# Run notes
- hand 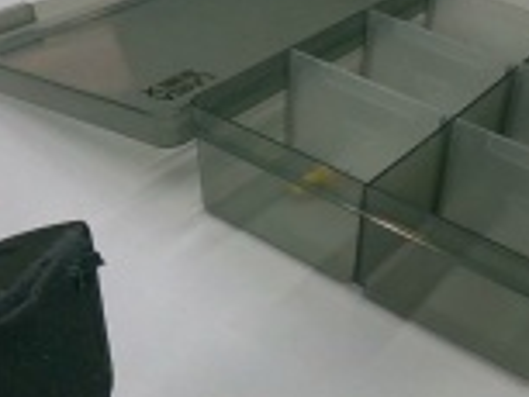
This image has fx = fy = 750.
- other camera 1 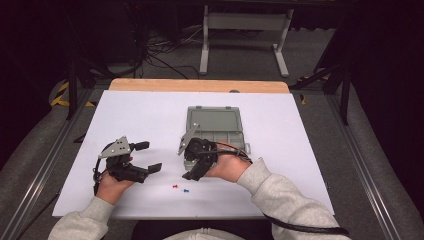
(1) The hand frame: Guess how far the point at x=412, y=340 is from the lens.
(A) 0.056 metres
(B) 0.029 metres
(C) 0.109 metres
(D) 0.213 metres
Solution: D
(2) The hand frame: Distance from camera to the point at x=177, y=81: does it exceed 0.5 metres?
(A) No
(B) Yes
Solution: A
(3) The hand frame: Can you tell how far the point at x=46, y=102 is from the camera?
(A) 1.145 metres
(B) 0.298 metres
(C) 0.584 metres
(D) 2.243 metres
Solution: B
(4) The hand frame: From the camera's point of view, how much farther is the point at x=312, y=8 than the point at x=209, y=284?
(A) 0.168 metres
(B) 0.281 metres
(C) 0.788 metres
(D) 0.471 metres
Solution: A
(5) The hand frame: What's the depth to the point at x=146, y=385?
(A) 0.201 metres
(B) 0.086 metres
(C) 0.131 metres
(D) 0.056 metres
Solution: A
